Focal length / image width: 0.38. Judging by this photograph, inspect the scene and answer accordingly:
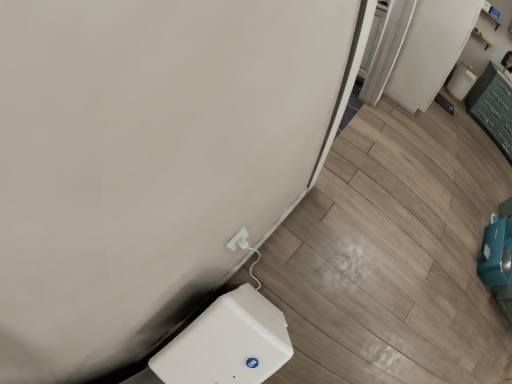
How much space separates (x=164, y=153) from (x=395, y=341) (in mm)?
1262

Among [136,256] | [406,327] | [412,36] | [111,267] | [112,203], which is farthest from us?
[412,36]

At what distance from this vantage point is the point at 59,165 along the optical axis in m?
0.08

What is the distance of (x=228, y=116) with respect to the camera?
20.0cm

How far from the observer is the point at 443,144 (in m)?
1.10

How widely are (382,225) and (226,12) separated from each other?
1121 mm

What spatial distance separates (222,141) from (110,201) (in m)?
0.14

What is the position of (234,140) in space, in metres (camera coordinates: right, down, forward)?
(-0.027, -0.064, 0.238)

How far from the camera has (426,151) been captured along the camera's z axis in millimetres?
1080

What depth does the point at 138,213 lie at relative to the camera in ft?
0.59

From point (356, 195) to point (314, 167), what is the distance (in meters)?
0.40

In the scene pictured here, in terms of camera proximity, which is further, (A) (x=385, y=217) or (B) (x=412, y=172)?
(B) (x=412, y=172)

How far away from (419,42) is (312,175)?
4.465 feet

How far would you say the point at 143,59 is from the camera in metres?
0.09

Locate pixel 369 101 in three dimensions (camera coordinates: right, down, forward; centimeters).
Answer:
(89.0, -71.0, 124.4)

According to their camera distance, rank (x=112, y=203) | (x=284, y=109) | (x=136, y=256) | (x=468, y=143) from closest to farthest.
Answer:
(x=112, y=203) → (x=136, y=256) → (x=284, y=109) → (x=468, y=143)

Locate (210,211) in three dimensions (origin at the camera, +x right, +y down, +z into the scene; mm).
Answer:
(-74, 32, 311)

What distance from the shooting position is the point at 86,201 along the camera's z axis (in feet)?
0.39

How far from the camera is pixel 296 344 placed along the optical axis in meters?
0.71

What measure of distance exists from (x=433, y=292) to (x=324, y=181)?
98.8 cm

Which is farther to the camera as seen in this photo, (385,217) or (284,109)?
(385,217)

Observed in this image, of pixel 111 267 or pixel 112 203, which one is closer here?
pixel 112 203

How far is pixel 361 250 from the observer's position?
0.87 meters
